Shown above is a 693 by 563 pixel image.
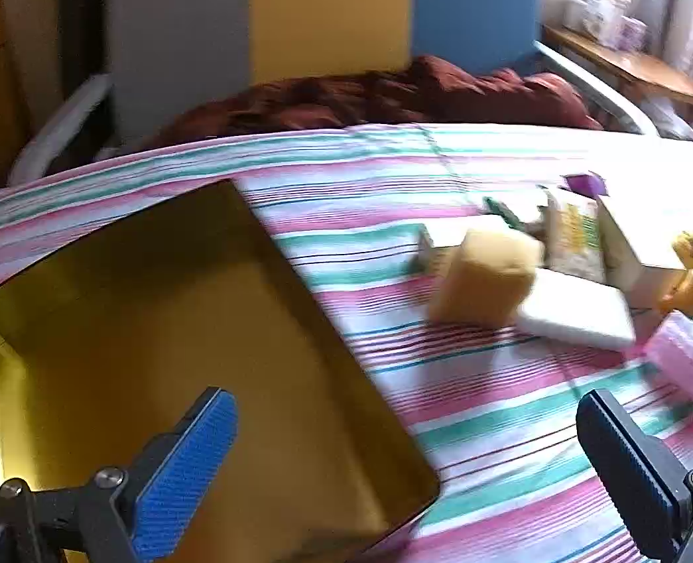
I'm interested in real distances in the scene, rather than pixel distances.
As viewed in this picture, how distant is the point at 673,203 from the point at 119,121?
116.8 cm

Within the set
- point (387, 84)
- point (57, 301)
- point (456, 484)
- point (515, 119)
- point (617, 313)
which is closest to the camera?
point (456, 484)

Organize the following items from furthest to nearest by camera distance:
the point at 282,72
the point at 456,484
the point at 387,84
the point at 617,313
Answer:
the point at 282,72 > the point at 387,84 > the point at 617,313 > the point at 456,484

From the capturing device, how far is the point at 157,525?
0.07m

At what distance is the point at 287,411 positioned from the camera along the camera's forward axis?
23.9 cm

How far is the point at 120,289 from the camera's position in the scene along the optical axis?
0.31 meters

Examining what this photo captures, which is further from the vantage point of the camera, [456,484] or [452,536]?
[456,484]

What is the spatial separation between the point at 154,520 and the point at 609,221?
37.3 centimetres

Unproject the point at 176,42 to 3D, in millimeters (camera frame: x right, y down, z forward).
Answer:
(-425, -553, 786)

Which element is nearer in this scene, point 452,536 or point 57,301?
point 452,536

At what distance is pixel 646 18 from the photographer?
104.9 centimetres

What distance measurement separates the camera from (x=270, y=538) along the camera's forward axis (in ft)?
0.61

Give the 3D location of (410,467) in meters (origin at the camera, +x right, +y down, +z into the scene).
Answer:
(0.029, 0.092, 0.185)

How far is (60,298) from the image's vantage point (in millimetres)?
291

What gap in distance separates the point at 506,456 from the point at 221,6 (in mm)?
996

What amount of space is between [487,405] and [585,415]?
0.491ft

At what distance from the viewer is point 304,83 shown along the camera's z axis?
645 millimetres

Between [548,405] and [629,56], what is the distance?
1.35m

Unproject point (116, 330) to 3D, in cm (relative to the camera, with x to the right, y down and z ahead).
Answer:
(-18.1, 3.8, 28.0)

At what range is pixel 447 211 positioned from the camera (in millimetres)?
369

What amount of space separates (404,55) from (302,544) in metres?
0.99

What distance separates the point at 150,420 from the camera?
232 mm

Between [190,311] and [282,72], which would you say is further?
[282,72]
